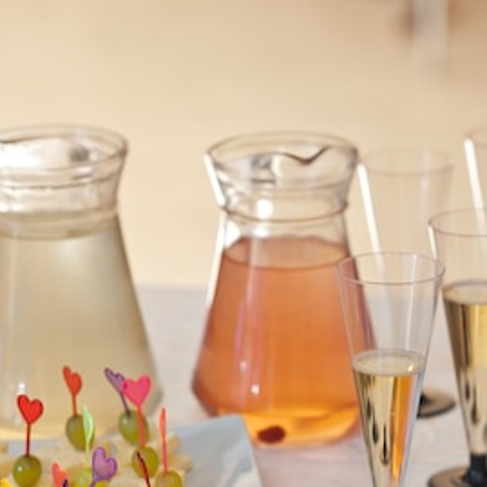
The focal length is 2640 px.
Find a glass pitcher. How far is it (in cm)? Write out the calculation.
Location: (279, 288)
Endpoints: (279, 133), (279, 444)
Size in the image = 444 − 133 = 311 px
Real size ≈ 19.8 cm
Depth = focal length × real size / size in the image = 2640 × 19.8 / 311 = 168.1 cm
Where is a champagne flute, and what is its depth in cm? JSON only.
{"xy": [388, 379], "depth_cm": 145.0}
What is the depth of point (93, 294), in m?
1.699
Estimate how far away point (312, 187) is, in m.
1.662
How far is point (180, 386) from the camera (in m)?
1.817
